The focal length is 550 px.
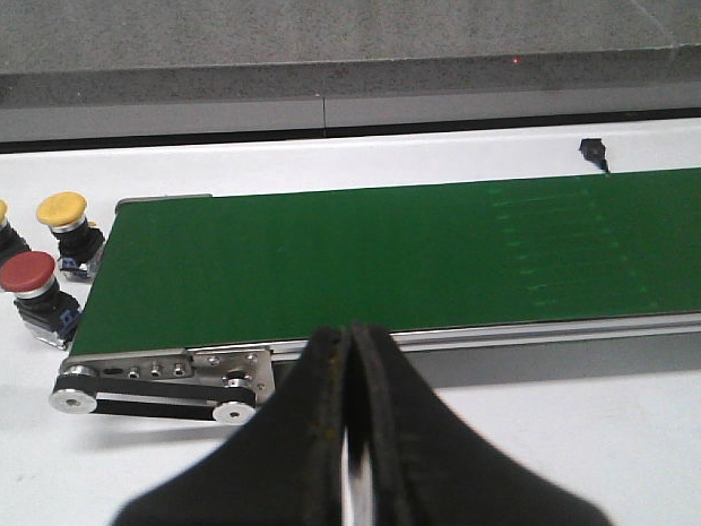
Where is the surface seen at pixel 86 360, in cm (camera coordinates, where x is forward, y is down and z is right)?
(35.2, 6.0, -16.5)

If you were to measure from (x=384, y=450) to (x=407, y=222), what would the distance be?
37.2cm

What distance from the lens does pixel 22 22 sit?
64.1 centimetres

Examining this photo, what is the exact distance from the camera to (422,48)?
0.586 m

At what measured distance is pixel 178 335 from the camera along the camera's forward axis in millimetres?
368

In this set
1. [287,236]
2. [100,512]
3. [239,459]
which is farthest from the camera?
[287,236]

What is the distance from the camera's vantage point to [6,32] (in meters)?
0.625

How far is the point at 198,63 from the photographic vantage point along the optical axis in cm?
56.6

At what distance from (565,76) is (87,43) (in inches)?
20.62

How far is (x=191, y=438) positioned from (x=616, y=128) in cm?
56.0

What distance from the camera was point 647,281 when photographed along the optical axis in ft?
1.288

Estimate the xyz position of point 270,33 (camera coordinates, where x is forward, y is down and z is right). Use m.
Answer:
(0.615, -0.258, -0.090)

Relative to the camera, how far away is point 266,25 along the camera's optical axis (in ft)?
2.064

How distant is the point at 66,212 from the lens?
0.447 m

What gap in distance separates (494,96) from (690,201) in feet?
0.799

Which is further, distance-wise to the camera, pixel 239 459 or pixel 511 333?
pixel 511 333

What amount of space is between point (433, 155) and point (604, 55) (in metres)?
0.204

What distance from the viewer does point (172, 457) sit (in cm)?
38.4

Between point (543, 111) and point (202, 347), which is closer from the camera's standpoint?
point (202, 347)

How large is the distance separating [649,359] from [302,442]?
431 millimetres

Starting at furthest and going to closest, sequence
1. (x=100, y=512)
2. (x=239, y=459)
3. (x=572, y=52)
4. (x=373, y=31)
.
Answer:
(x=373, y=31)
(x=572, y=52)
(x=100, y=512)
(x=239, y=459)

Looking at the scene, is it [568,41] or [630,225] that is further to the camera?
[568,41]

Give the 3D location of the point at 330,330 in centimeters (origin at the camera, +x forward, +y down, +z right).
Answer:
(11.2, 1.4, -0.4)
